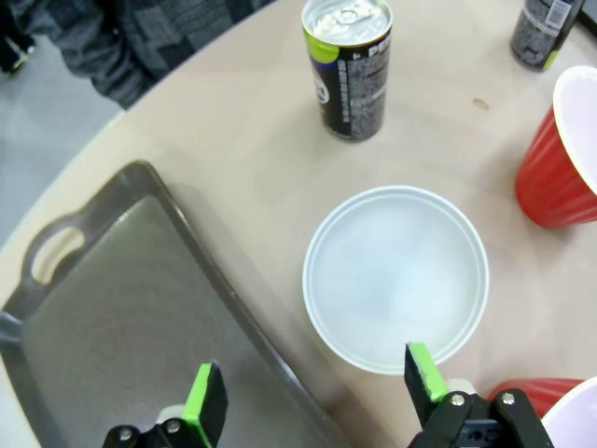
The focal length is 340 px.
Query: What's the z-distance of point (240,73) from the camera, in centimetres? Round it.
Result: 30
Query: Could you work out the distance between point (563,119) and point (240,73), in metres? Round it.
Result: 0.27
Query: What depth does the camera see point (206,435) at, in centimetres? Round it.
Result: 9
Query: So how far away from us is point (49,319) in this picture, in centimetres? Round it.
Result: 27
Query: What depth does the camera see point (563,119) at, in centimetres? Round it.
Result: 14
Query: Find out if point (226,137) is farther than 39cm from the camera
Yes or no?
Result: No.
